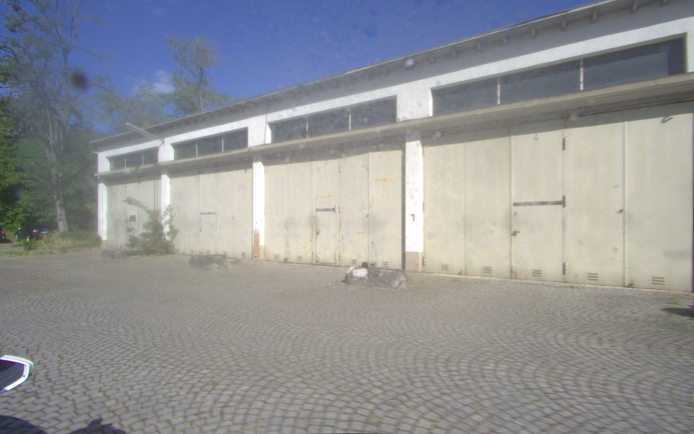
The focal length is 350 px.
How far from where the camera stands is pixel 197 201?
15.0m

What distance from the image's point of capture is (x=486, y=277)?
872 centimetres

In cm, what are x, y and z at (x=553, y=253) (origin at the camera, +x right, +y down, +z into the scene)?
(465, 64, 799)

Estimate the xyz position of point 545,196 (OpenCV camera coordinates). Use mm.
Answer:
(4504, -597, 8080)

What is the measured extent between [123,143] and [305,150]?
12.0 metres

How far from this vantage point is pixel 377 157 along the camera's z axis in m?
10.3

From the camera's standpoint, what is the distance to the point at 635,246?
23.7 ft

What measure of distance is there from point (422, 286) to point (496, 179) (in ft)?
10.5

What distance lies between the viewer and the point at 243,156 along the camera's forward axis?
13341 millimetres

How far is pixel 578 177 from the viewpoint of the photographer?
774cm

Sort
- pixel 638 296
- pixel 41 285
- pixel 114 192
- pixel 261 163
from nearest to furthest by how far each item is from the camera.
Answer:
pixel 638 296 → pixel 41 285 → pixel 261 163 → pixel 114 192

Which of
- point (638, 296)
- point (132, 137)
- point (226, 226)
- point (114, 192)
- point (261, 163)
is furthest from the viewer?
point (114, 192)

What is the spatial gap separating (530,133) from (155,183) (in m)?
15.9

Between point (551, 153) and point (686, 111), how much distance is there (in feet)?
7.64

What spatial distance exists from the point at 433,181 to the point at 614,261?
4.30 m

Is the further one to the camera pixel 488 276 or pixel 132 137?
pixel 132 137

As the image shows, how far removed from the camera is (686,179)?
6.79 meters

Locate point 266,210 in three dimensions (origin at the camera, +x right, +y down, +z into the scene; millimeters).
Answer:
(-2935, -457, 12805)

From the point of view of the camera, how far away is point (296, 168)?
12.1 metres

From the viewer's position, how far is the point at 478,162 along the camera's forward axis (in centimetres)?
885

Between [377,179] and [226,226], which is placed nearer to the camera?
[377,179]

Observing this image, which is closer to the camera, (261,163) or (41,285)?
(41,285)

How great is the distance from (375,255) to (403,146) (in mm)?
3119
